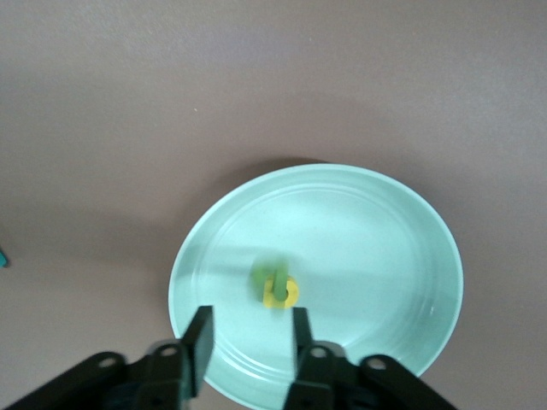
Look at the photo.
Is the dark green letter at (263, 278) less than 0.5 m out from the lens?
yep

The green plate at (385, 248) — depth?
about 0.231 m

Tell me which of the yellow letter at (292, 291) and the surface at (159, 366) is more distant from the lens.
the yellow letter at (292, 291)

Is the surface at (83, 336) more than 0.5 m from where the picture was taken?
nope

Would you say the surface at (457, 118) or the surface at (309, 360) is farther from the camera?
the surface at (457, 118)

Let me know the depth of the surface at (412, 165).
about 0.221 m

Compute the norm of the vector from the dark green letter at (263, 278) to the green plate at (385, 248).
about 0.088 m

